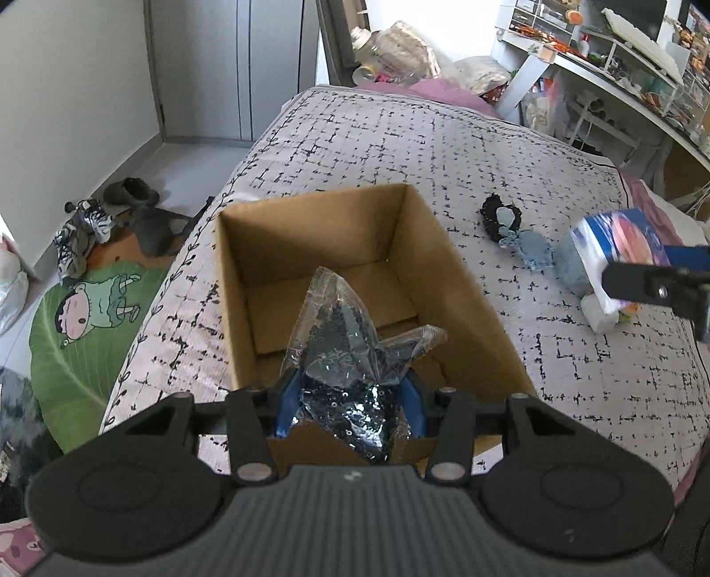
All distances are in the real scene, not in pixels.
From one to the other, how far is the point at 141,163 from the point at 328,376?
1.567 meters

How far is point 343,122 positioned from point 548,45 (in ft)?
2.389

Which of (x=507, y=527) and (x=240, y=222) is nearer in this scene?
(x=507, y=527)

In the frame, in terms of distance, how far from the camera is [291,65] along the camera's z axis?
3.397 ft

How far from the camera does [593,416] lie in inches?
9.44

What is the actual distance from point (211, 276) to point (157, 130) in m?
1.490

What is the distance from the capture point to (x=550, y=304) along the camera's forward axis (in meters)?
0.320

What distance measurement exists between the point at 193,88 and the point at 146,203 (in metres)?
0.593

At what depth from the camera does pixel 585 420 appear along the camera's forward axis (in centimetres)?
23.9

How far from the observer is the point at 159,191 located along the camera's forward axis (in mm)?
1109

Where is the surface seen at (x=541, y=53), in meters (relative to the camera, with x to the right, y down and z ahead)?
(0.441, -0.563, 0.517)

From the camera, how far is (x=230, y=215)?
229 mm

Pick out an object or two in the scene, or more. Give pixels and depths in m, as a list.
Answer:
- grey patterned cover (400, 147): 0.492 m
- green cartoon mat (84, 320): 0.731 m
- black scrunchie (499, 218): 0.377 m
- open cardboard box (426, 249): 0.251 m

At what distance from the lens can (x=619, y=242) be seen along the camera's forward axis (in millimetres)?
132

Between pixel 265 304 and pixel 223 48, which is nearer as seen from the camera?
pixel 265 304

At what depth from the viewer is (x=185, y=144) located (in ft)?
4.379

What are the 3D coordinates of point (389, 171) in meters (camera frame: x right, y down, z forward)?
(0.054, -0.175, 0.443)
